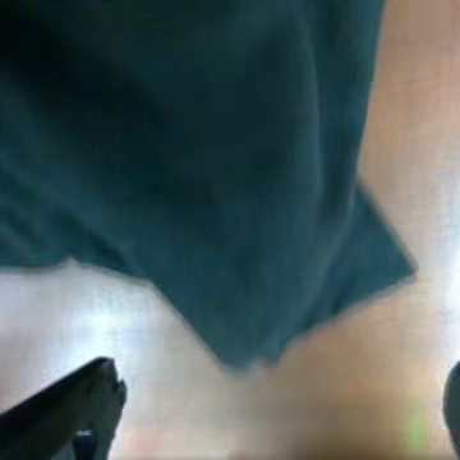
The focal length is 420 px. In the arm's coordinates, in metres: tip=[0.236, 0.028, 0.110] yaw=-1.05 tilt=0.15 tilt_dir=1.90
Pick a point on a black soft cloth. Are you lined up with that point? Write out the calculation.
Black soft cloth: at (120, 134)
Where the gripper would land: (318, 213)
Gap right in the image: about -0.090 m
Gap up in the image: about 0.036 m
Image right, in the arm's axes = (cos(yaw), sin(yaw)) = (cos(-1.05), sin(-1.05)) = (0.498, -0.867)
Image up, in the arm's axes = (-sin(yaw), cos(yaw)) = (0.867, 0.498)
Move = gap right * image right + gap up * image up = -0.090 * (0.498, -0.867) + 0.036 * (0.867, 0.498) = (-0.014, 0.096) m
Target = tip + move = (0.236, 0.028) + (-0.014, 0.096) = (0.222, 0.124) m
Length of the move = sqrt((-0.014)^2 + 0.096^2) = 0.097 m
Lined up (within 0.02 m)? 0.097 >= 0.02, so no
